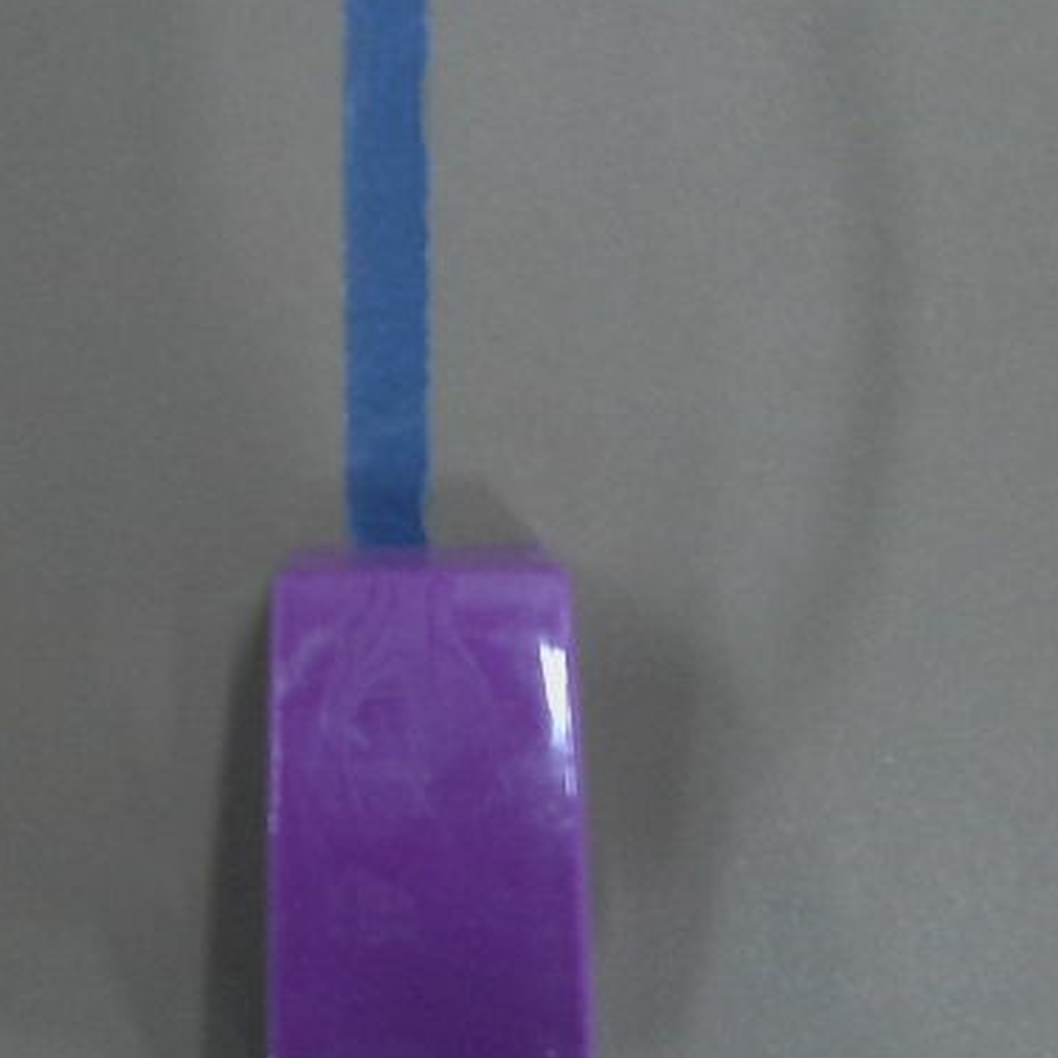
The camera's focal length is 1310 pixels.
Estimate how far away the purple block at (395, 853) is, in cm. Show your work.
Physical size ≈ 3.1 cm
Edges: (271, 853), (583, 853)
Size in the image = 583 − 271 = 312 px
Depth = focal length × physical size / size in the image = 1310 × 3.1 / 312 = 13.0 cm
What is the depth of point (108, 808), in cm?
16.2
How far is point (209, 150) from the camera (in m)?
0.154
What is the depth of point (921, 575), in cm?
15.4
